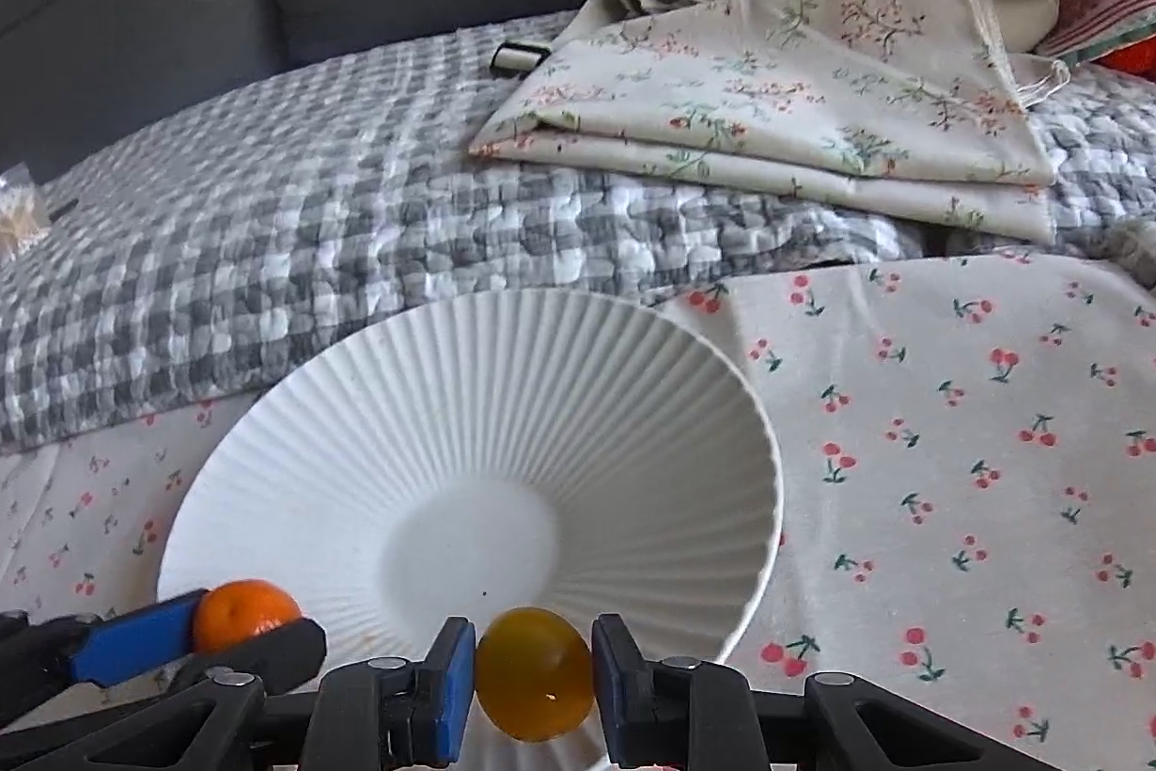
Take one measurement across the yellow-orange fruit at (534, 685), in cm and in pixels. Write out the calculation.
Physical size ≈ 2.7 cm
Opposite edges: (534, 607), (534, 743)
Size in the image = 743 − 607 = 136 px
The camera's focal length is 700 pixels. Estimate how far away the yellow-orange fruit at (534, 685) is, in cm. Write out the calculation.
Distance = focal length × physical size / size in the image = 700 × 2.7 / 136 = 13.9 cm
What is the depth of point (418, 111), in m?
0.445
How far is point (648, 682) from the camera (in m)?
0.101
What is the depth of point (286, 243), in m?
0.353
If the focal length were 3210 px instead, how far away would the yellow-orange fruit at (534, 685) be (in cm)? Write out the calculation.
Distance = focal length × physical size / size in the image = 3210 × 2.7 / 136 = 63.7 cm
